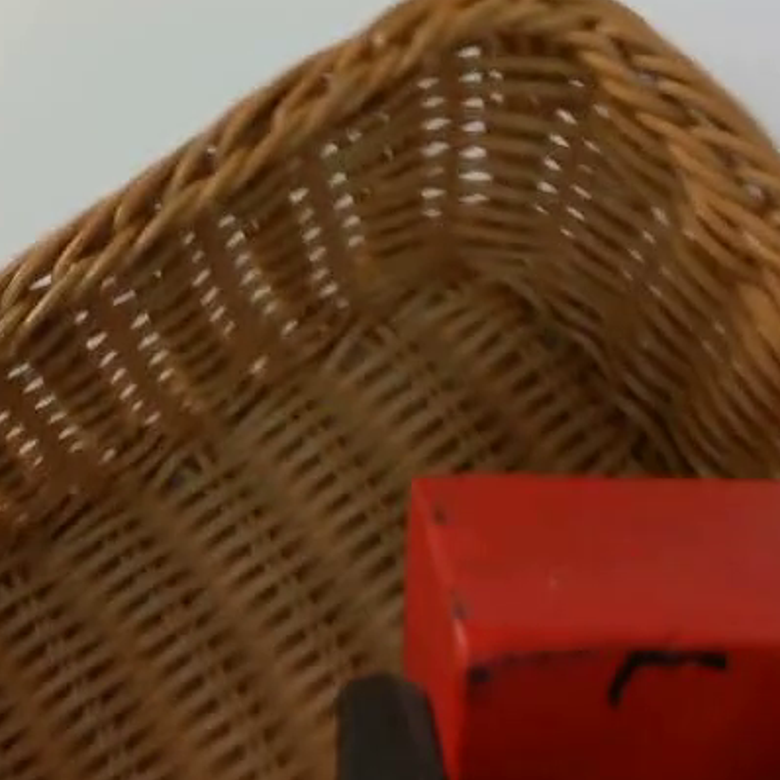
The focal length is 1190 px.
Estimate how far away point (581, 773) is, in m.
0.101
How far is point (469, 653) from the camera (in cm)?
9.6
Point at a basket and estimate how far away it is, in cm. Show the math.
Pixel: (34, 600)
Endpoints: (27, 256), (330, 703)
Size in pixels = sqrt((330 - 27)^2 + (703 - 256)^2) = 540 px
Actual size: about 10.9 cm
Depth = focal length * actual size / size in pixels = 1190 * 10.9 / 540 = 24.0 cm
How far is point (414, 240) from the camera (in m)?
0.259
